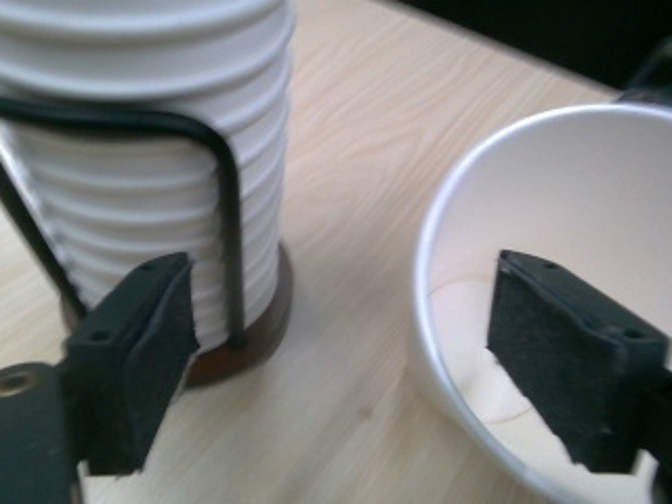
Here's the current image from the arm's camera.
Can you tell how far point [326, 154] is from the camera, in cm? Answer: Around 30.7 cm
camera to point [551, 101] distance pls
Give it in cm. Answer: Around 39.1 cm
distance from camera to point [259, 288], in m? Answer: Around 0.187 m
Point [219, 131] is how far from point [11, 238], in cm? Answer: Around 18.4 cm
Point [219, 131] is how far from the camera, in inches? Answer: Around 4.2 in
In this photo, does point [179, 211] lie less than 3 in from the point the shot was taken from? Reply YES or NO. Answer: NO
